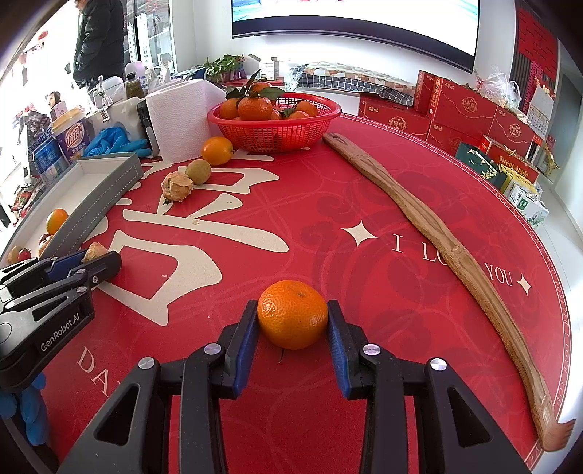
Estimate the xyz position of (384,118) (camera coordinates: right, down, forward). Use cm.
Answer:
(51.8, -74.9, 105.2)

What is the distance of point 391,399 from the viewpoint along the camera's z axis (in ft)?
0.169

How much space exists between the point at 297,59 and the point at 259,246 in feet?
6.079

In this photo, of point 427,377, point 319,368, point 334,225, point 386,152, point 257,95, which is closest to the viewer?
point 427,377

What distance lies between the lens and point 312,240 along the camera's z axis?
0.165 meters

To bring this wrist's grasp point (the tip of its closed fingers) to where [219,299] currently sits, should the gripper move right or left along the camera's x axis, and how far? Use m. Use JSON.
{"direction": "left", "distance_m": 0.048}

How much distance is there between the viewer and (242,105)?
0.215m

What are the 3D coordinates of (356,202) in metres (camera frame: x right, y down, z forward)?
(0.057, -0.043, 0.196)

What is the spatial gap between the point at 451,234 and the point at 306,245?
0.128m

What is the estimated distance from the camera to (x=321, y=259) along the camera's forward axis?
6.10 inches

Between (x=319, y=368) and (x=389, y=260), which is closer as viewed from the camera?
(x=319, y=368)

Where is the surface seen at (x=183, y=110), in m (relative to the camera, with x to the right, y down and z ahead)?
(-0.128, -0.161, 0.202)

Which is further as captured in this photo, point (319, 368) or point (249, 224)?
point (249, 224)

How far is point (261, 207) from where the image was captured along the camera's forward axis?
18.8 cm

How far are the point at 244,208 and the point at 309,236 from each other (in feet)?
0.206

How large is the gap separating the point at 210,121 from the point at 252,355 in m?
0.247

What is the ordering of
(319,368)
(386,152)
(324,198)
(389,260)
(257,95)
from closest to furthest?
1. (319,368)
2. (389,260)
3. (324,198)
4. (257,95)
5. (386,152)

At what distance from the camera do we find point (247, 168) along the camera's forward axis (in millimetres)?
230

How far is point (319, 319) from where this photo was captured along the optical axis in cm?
10.2

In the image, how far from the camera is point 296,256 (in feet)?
0.511

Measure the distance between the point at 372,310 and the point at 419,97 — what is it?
4.848ft

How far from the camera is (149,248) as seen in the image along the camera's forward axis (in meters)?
0.159

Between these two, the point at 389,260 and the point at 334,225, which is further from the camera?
the point at 334,225

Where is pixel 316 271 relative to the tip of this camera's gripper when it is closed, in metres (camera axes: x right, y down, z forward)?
(0.014, -0.022, 0.019)

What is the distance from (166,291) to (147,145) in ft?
0.869

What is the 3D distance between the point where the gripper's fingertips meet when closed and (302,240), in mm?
57

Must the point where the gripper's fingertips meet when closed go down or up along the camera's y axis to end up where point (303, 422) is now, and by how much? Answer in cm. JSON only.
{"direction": "down", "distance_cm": 5.1}
